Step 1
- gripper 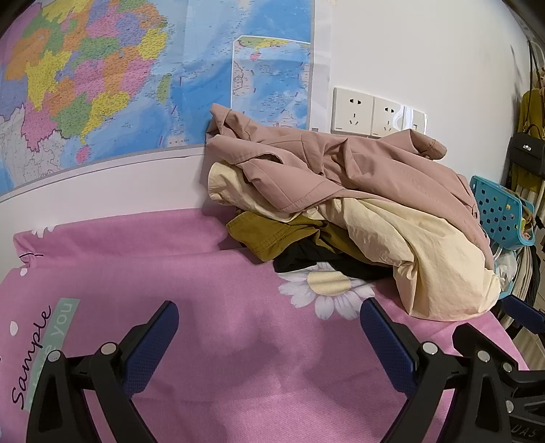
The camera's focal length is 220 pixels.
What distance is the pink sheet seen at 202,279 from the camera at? 29.6cm
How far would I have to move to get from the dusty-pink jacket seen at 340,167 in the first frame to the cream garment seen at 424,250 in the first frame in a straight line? 17.2cm
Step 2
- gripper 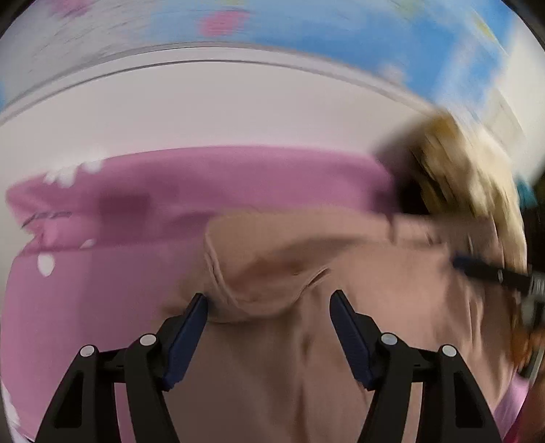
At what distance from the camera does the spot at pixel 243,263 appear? 13.8cm
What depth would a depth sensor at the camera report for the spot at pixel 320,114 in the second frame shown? 22.6cm
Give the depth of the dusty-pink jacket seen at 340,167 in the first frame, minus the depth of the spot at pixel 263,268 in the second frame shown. 17.8cm
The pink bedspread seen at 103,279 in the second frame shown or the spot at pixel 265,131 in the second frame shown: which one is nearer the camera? The pink bedspread seen at 103,279 in the second frame shown
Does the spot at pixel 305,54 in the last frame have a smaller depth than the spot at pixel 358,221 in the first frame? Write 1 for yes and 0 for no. 1
